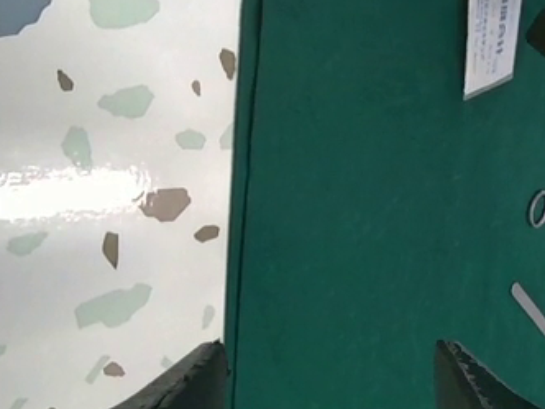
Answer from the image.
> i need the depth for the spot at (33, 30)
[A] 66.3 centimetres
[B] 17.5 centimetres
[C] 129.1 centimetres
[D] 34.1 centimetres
B
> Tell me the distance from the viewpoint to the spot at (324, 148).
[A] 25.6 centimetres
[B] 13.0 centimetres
A
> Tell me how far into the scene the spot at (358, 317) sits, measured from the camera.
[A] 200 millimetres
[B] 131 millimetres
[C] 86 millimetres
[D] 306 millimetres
D
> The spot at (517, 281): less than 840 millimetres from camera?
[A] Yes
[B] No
A
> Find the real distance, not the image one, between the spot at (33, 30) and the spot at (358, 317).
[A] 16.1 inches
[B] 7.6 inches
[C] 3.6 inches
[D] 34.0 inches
B
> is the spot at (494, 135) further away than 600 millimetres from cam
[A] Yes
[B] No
B
